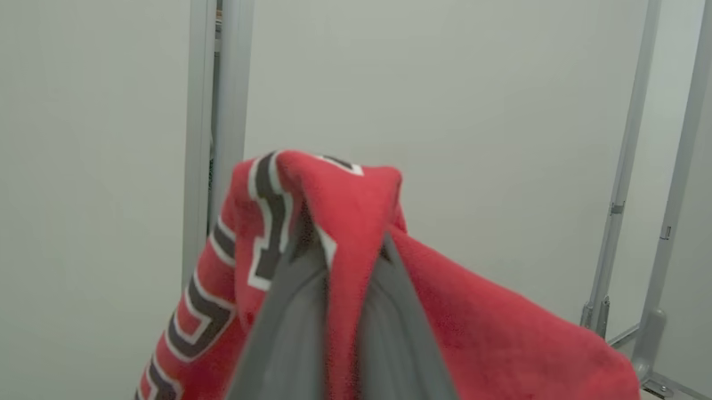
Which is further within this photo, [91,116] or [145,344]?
[145,344]

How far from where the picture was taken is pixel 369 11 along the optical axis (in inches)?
23.92

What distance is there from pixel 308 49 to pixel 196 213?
26.3 centimetres

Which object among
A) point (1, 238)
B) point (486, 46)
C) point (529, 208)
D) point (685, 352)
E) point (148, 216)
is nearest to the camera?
point (1, 238)

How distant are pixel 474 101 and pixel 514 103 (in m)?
0.106

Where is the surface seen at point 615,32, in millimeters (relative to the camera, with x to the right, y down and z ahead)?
(576, -373, 941)

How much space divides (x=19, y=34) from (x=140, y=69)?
0.115 m

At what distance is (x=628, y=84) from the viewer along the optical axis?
40.36 inches

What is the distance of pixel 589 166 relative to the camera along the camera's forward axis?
102.0cm

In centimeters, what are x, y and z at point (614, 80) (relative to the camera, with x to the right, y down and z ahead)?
(59.5, -27.6, 98.6)

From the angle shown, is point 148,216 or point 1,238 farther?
point 148,216

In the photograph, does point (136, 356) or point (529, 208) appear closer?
point (136, 356)

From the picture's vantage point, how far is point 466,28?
70.8 centimetres

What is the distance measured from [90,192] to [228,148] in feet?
0.538

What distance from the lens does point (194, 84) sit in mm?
508

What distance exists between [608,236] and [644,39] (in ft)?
1.629

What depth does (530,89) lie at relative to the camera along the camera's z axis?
835 millimetres

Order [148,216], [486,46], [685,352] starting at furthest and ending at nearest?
[685,352] > [486,46] > [148,216]

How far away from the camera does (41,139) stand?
0.441 meters

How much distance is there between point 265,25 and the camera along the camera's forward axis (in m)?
0.538

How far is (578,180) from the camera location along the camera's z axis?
1008 millimetres

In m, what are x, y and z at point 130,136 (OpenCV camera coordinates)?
(-0.258, -0.073, 0.488)

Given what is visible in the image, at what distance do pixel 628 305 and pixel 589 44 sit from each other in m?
0.764
